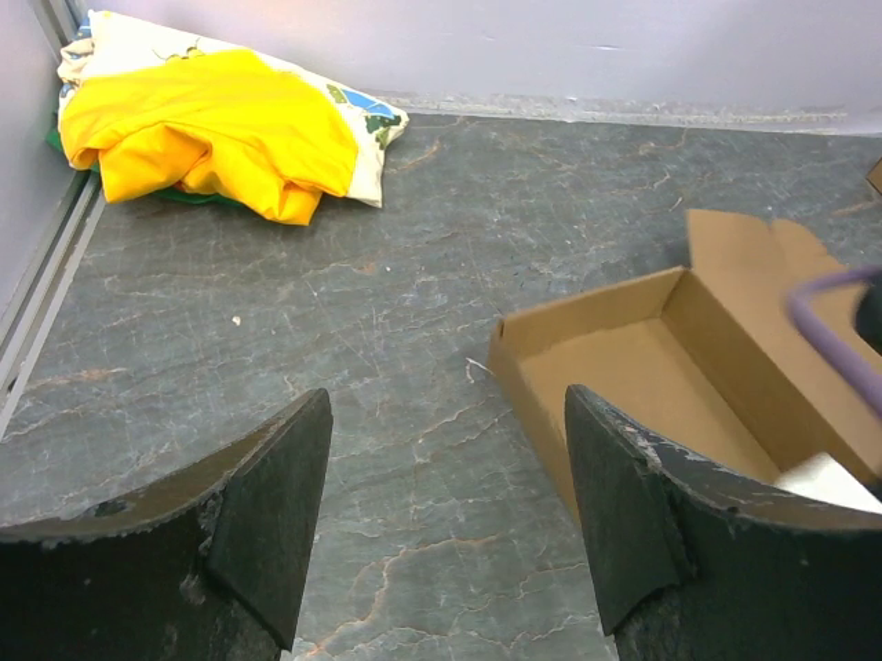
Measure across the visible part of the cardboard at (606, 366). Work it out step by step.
Real span ≈ 25.1 cm
Edges: (498, 378), (806, 344)
Span in pixels = √((806 − 498)² + (378 − 344)²) = 310 px
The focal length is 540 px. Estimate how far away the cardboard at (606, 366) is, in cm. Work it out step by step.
Distance from the camera = focal length × real span ÷ span in pixels = 540 × 25.1 ÷ 310 = 43.7 cm
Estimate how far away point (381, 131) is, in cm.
58.2
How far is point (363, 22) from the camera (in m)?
0.597
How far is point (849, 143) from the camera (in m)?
0.731
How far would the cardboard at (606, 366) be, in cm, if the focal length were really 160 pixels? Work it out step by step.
Distance from the camera = focal length × real span ÷ span in pixels = 160 × 25.1 ÷ 310 = 13.0 cm
